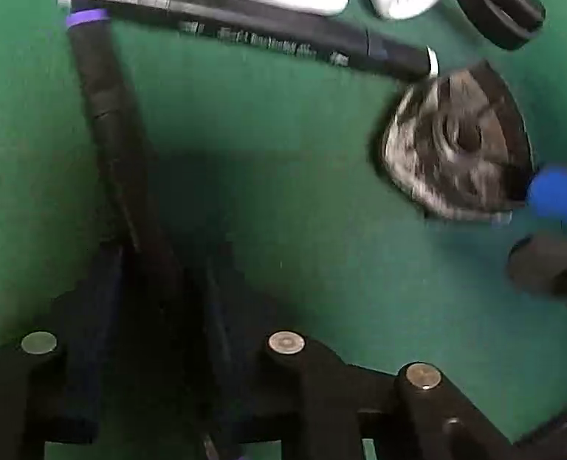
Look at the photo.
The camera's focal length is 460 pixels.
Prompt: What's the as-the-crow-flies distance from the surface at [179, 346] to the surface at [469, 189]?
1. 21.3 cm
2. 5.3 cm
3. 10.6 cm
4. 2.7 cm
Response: 3.

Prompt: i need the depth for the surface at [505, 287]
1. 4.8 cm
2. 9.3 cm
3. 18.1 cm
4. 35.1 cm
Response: 3.

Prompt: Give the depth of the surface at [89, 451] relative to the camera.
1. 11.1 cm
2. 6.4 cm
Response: 1.

